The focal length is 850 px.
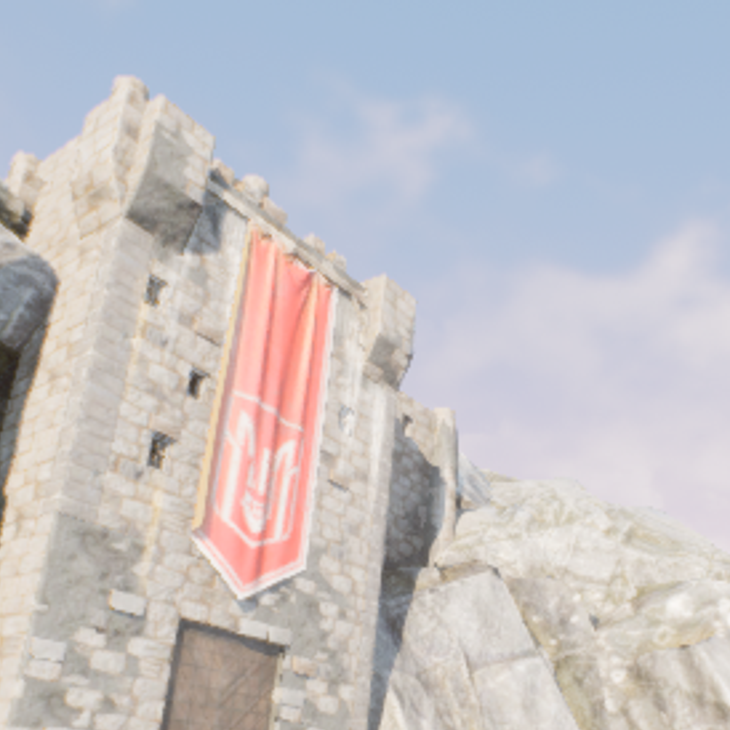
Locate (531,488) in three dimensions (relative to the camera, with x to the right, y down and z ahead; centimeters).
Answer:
(689, 524, 3418)

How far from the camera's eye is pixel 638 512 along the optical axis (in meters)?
35.4

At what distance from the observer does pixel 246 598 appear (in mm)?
18527

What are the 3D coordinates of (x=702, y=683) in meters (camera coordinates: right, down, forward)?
(10.51, 9.92, 24.44)

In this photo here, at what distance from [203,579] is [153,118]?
388 inches

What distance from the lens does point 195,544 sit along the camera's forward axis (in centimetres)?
1792

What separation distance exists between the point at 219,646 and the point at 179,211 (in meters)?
9.42

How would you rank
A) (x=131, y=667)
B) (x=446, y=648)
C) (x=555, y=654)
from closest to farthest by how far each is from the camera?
(x=131, y=667), (x=446, y=648), (x=555, y=654)

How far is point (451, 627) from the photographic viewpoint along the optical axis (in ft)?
82.3

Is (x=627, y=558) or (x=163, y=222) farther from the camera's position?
(x=627, y=558)

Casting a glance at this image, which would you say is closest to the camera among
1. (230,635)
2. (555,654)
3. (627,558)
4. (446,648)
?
(230,635)

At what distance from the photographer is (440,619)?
25.2 m

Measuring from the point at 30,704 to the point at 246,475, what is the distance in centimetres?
662

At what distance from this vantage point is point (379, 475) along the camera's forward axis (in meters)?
23.0

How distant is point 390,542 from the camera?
89.9ft

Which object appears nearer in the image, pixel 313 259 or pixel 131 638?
pixel 131 638

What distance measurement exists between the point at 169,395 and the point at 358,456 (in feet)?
19.6

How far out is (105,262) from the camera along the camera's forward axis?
18.6 m

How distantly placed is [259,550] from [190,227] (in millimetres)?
7235

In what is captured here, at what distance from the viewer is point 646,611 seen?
27661 mm

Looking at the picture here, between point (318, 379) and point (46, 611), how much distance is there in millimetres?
9217

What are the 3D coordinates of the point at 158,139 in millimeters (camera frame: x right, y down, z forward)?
(-4251, -4484, 19637)

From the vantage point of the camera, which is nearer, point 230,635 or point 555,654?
point 230,635
